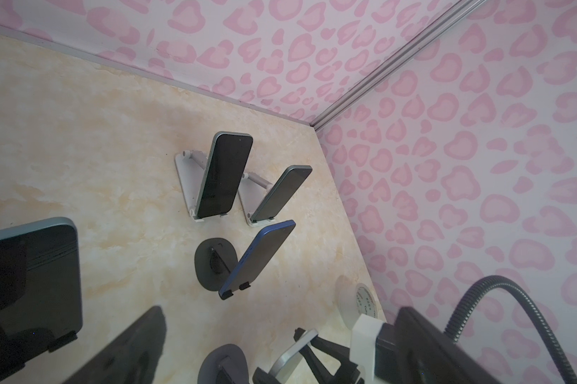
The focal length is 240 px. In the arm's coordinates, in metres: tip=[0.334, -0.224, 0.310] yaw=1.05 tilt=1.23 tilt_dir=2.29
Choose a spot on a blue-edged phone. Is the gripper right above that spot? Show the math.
Blue-edged phone: pixel (268, 241)
Going straight down, the gripper lands at: (105, 352)
Offset right in the image ≈ 0.117 m
Offset up in the image ≈ 0.113 m
Image right, in the arm's axes = (cos(yaw), sin(yaw)) = (cos(1.05), sin(1.05)) = (0.498, 0.867)
Image up, in the arm's axes = (-sin(yaw), cos(yaw)) = (-0.867, 0.498)
Move = offset right × image right + offset up × image up = 0.117 × (0.498, 0.867) + 0.113 × (-0.867, 0.498) = (-0.040, 0.158) m
Target = tip + move = (0.334, -0.224) + (-0.040, 0.158) = (0.294, -0.066) m
Distance to move = √((-0.040)² + 0.158²) = 0.163 m
Lined up (within 0.02 m)? 0.163 ≥ 0.02, so no
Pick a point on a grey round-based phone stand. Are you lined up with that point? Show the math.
Grey round-based phone stand: pixel (216, 261)
Going straight down, the gripper lands at: (105, 352)
Offset right in the image ≈ 0.118 m
Offset up in the image ≈ 0.124 m
Image right, in the arm's axes = (cos(yaw), sin(yaw)) = (cos(1.05), sin(1.05)) = (0.498, 0.867)
Image up, in the arm's axes = (-sin(yaw), cos(yaw)) = (-0.867, 0.498)
Move = offset right × image right + offset up × image up = 0.118 × (0.498, 0.867) + 0.124 × (-0.867, 0.498) = (-0.049, 0.164) m
Target = tip + move = (0.334, -0.224) + (-0.049, 0.164) = (0.285, -0.060) m
Distance to move = √((-0.049)² + 0.164²) = 0.171 m
Lined up (within 0.02 m)? 0.171 ≥ 0.02, so no
